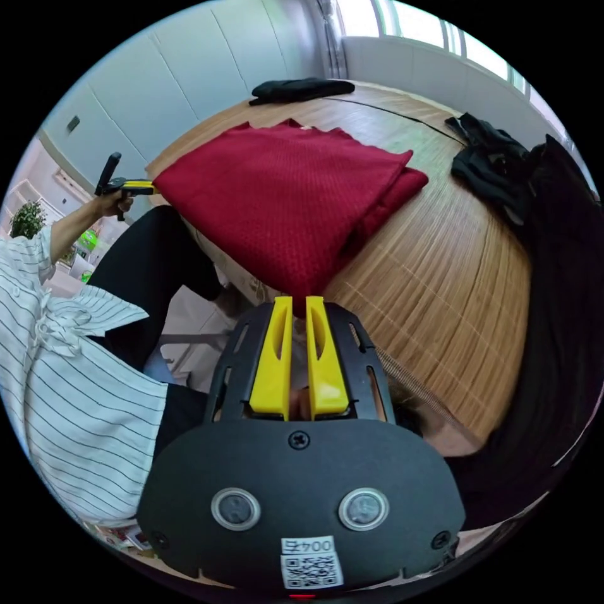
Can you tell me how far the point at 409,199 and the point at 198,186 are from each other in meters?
0.464

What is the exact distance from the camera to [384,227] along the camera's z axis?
26.0cm

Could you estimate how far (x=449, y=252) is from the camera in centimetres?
23.7

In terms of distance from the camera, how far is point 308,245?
8.89 inches

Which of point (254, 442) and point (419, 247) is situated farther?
point (419, 247)

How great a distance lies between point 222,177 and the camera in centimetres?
31.6

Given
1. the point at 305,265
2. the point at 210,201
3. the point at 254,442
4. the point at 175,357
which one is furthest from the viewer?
the point at 175,357

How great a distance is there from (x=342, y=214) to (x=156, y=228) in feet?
1.654

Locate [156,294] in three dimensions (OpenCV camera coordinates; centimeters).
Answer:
(-39.9, -2.2, 38.3)

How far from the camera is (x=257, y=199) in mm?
271

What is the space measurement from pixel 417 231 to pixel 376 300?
158mm

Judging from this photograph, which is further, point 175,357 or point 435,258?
point 175,357

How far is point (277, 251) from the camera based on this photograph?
0.762ft

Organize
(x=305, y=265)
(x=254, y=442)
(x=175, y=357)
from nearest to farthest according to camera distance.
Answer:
(x=254, y=442) → (x=305, y=265) → (x=175, y=357)

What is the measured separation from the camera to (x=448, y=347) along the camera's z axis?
0.194 meters

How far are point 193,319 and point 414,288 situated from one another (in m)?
1.269

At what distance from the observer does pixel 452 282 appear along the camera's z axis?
0.729 ft

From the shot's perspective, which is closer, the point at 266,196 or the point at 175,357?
the point at 266,196

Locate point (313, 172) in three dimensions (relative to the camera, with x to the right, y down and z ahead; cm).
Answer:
(2.1, -23.6, 27.1)

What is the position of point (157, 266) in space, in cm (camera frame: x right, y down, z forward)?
(-40.1, -10.0, 38.5)

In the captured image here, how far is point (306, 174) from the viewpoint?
0.270 m

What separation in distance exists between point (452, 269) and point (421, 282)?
0.078 meters

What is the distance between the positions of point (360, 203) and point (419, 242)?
12.3 cm
